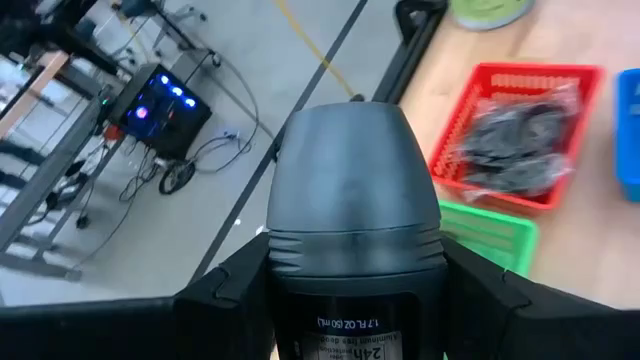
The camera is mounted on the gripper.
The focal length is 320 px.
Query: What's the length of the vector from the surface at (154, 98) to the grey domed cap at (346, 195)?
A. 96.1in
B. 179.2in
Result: A. 96.1in
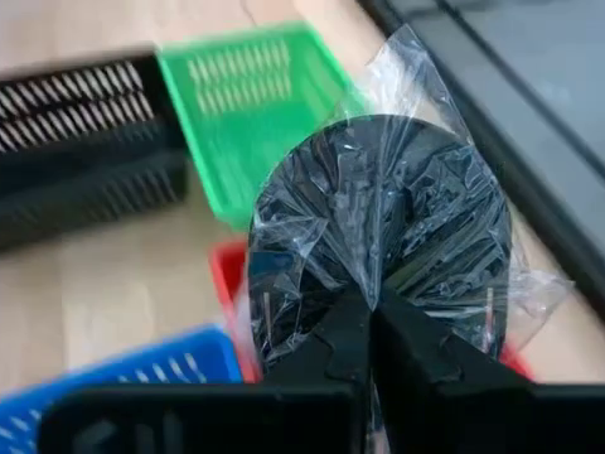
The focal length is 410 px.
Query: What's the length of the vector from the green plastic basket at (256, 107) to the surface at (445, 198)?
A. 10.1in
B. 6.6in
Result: A. 10.1in
